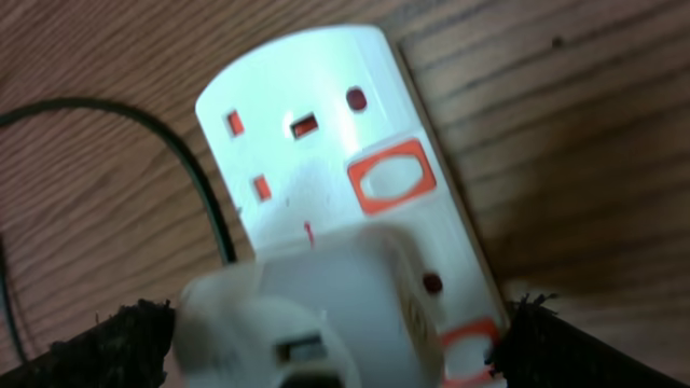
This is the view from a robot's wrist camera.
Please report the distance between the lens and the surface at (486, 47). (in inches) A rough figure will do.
About 4 in.
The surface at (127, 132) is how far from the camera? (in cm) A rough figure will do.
About 16 cm.
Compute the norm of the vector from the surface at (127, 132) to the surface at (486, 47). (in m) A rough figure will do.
About 0.16 m.
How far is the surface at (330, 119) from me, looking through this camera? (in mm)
About 98 mm.
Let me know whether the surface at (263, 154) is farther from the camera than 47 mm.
Yes.
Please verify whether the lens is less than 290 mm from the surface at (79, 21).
Yes.
